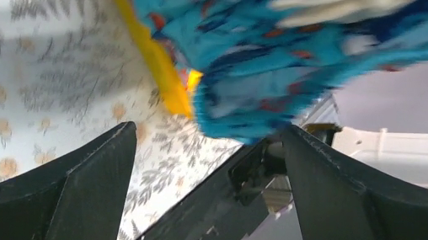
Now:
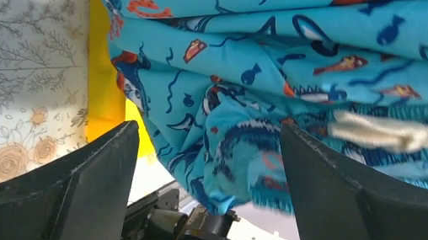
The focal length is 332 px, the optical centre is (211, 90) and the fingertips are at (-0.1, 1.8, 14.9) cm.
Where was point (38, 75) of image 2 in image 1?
[102, 81]
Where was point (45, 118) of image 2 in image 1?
[124, 110]
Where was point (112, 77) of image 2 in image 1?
[157, 54]
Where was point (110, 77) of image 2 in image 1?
[156, 56]
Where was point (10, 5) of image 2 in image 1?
[54, 42]
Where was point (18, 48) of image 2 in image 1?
[76, 70]
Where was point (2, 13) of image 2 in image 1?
[51, 50]
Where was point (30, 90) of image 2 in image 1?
[102, 94]
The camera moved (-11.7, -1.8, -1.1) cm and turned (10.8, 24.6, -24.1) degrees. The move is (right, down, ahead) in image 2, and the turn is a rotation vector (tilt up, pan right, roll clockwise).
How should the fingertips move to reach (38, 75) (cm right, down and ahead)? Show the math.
Match in image 1: (102, 81)
Lens distortion: small
Without the rotation = (102, 81) rotated by (-10.8, -24.6, 24.1) degrees = (-87, 57)
Disparity in x = -87 − 38 = -125 px
Pixels from centre = -87 − 211 = -298 px
Depth = (focal length × move right − pixels from centre × move ahead) ÷ disparity = (332 × (-11.7) − (-298) × (-1.1)) ÷ (-125) = (-3884.4 − 327.8) ÷ (-125) = -4212.2 ÷ (-125) = 33.7 cm
Right of the camera ≈ -17.8 cm
Down from the camera ≈ -1.6 cm
From the fingertips = (right, down, depth) − fingertips = (-17.8, -1.6, 33.7) − (-0.1, 1.8, 14.9) = (-17.7, -3.4, 18.8) cm
If I closed now, would that point be between the fingertips? no
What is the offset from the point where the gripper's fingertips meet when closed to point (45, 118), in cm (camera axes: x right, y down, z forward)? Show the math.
Match in image 1: (124, 110)
Lens distortion: small
Without the rotation = (124, 110) rotated by (-10.8, -24.6, 24.1) degrees = (-76, 103)
Disparity in x = -76 − 45 = -121 px
Pixels from centre = -76 − 211 = -287 px
Depth = (focal length × move right − pixels from centre × move ahead) ÷ disparity = (332 × (-11.7) − (-287) × (-1.1)) ÷ (-121) = (-3884.4 − 315.7) ÷ (-121) = -4200.1 ÷ (-121) = 34.7 cm
Right of the camera ≈ -17.6 cm
Down from the camera ≈ 2.9 cm
From the fingertips = (right, down, depth) − fingertips = (-17.6, 2.9, 34.7) − (-0.1, 1.8, 14.9) = (-17.5, 1.1, 19.8) cm
If I closed now, would that point be between the fingertips? no
